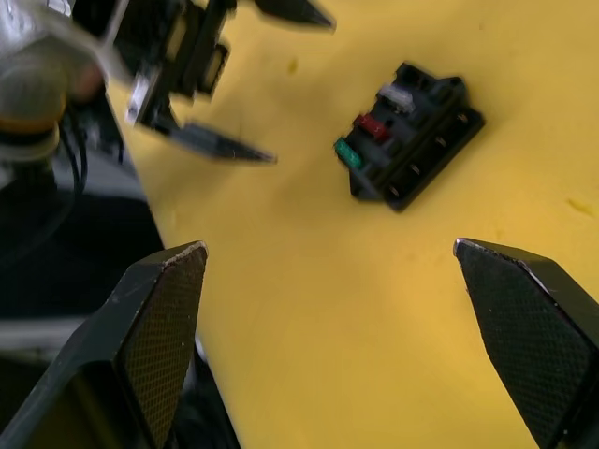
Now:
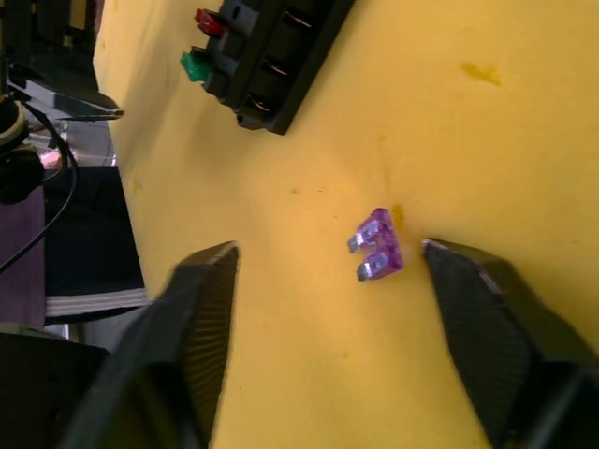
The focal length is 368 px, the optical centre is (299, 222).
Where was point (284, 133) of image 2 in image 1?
[400, 213]
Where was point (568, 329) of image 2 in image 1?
on the gripper
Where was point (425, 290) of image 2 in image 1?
hidden
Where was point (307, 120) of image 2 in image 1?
[425, 207]
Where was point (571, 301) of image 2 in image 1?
out of view
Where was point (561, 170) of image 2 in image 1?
out of view
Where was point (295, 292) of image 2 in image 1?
[412, 335]
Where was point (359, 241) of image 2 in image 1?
hidden
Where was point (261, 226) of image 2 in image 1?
[372, 280]
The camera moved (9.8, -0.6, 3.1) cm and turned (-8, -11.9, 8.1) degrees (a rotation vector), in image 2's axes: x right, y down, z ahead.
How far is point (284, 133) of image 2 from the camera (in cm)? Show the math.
Match in image 1: (400, 213)
Lens distortion: small
Without the rotation = (400, 213) rotated by (8, 11.9, -8.1) degrees = (484, 137)
Disparity in x = 484 - 284 = 200 px
Pixels from centre = 484 - 299 = 185 px
Depth = (focal length * move right - pixels from centre * move ahead) / disparity = (368 * 9.8 - 185 * 3.1) / 200 = (3606.4 - 573.5) / 200 = 3032.9 / 200 = 15.2 cm
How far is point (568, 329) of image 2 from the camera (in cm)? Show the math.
Match in image 1: it moves with the camera, so can't triangulate
Depth: about 6.6 cm
